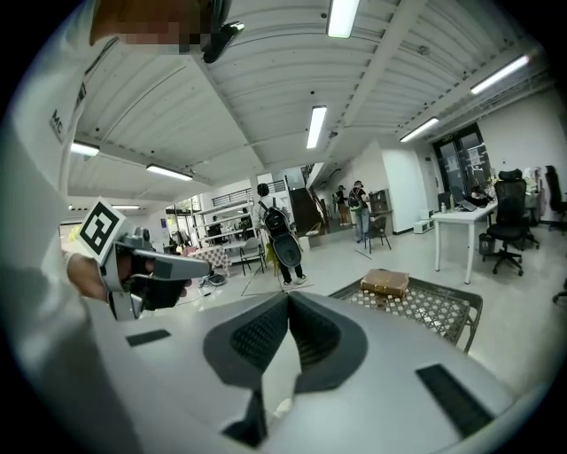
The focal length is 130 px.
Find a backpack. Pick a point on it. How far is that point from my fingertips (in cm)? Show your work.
Where the fingertips would meet: pixel (280, 289), depth ≈ 10.7 cm
Backpack: pixel (275, 218), depth ≈ 172.8 cm
Ahead = object depth - fingertip depth = 172.8 - 10.7 = 162.1 cm
Right of the fingertips ≈ -17.0 cm
Down from the fingertips ≈ -15.3 cm
Total distance = sqrt(ahead^2 + right^2 + down^2) = sqrt(162.1^2 + (-17.0)^2 + (-15.3)^2) = 163.7 cm
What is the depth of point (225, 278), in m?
2.70
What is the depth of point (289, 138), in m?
2.78
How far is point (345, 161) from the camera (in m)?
4.86
